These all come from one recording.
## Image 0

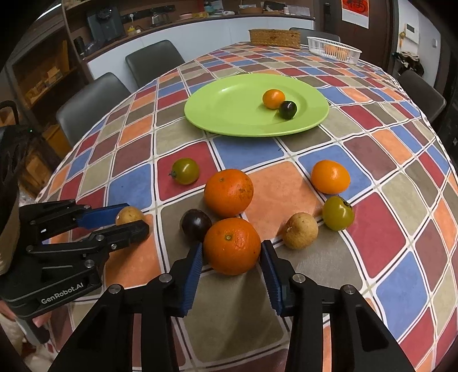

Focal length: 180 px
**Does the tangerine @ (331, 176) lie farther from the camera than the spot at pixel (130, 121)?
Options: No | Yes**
No

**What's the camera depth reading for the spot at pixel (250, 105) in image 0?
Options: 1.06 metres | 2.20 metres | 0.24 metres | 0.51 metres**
0.24 metres

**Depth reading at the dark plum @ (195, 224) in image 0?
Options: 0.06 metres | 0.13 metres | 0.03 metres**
0.13 metres

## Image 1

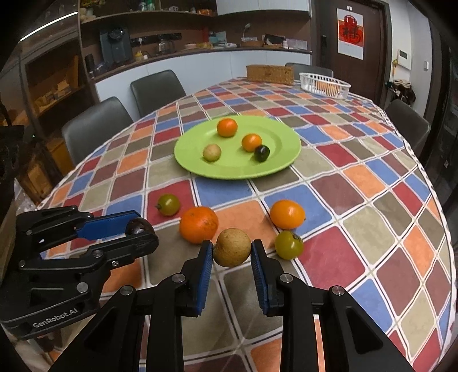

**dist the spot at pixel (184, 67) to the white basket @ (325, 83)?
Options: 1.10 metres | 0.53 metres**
1.10 metres

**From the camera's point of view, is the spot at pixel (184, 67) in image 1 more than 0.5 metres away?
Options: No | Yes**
Yes

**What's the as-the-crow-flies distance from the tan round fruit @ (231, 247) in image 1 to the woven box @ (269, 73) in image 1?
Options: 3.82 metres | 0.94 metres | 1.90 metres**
0.94 metres

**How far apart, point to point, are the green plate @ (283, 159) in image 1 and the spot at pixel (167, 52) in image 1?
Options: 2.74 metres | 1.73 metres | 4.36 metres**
1.73 metres

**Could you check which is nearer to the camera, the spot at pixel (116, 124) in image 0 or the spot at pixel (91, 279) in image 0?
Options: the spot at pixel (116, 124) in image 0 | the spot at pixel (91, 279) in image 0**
the spot at pixel (91, 279) in image 0

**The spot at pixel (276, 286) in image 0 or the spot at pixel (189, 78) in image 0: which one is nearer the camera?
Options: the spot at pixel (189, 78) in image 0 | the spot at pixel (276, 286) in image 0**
the spot at pixel (276, 286) in image 0

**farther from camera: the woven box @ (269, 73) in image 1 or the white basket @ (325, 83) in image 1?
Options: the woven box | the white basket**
the woven box

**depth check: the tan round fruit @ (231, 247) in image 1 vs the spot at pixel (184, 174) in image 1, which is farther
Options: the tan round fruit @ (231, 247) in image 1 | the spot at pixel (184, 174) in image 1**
the spot at pixel (184, 174) in image 1

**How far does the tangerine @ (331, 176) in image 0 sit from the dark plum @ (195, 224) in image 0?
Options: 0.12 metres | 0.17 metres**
0.12 metres

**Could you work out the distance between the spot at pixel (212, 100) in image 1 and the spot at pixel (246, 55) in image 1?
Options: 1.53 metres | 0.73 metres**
1.53 metres

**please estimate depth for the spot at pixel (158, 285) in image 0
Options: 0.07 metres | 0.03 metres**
0.07 metres

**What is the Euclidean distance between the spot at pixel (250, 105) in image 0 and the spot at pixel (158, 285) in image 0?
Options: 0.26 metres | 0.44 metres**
0.26 metres

